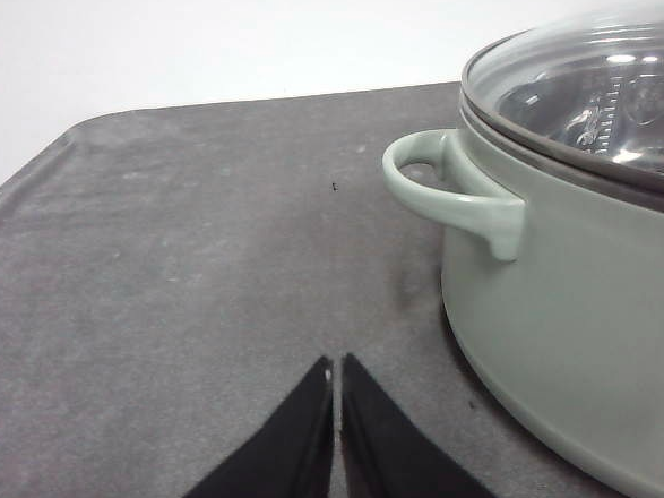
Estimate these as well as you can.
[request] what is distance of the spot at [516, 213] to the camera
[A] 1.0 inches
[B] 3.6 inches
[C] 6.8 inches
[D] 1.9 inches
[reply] [C]
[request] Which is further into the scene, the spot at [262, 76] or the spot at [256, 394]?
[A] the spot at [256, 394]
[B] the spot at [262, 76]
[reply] [B]
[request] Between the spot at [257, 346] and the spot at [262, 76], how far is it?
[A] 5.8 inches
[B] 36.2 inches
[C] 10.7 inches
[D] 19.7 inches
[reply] [D]
